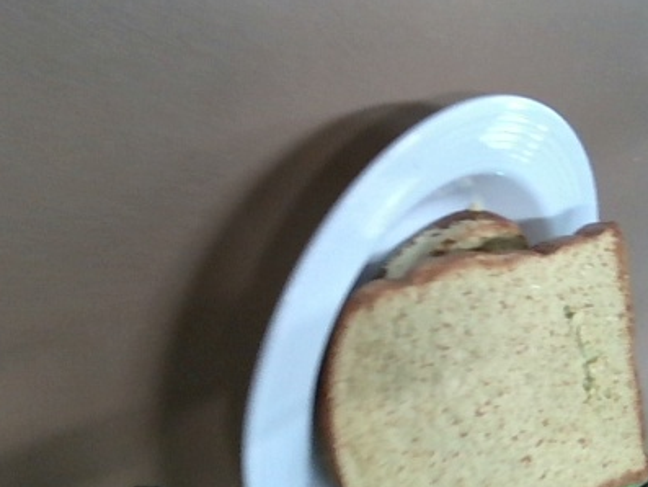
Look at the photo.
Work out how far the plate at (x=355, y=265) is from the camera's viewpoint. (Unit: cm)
21.0 centimeters
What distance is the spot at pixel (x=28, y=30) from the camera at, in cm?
16.1 centimeters
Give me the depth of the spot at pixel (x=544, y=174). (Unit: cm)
27.0 centimeters
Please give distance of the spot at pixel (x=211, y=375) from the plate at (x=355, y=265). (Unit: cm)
6.6 centimeters
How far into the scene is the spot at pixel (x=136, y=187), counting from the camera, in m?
0.189 meters
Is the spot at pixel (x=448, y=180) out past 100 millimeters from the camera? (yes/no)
yes
